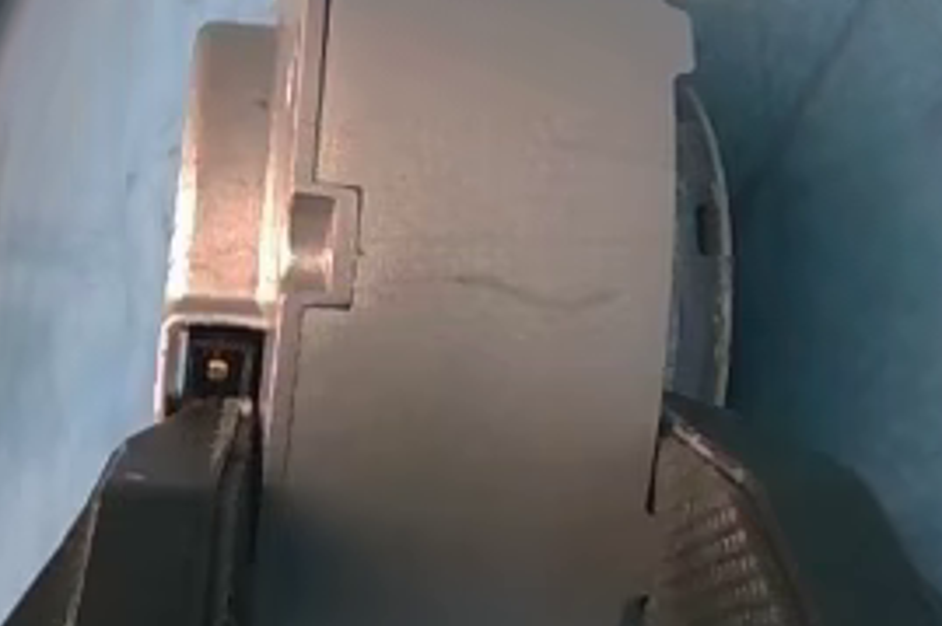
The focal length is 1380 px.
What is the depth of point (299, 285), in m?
0.090
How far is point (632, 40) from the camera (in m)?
0.098
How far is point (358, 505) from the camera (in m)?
0.090
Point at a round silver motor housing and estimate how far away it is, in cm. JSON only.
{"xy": [439, 197], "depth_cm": 9.2}
